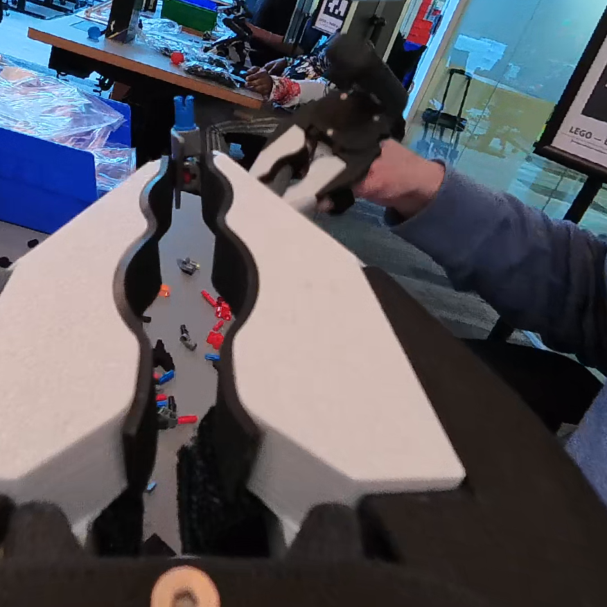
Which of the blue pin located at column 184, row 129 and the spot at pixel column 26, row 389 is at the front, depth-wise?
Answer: The spot at pixel column 26, row 389 is in front.
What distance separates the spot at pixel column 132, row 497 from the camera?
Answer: The spot at pixel column 132, row 497 sits about 0.327 m away.
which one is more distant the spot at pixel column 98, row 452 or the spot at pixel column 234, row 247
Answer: I'd go with the spot at pixel column 234, row 247.
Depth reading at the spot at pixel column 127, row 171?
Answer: It's about 0.555 m away.
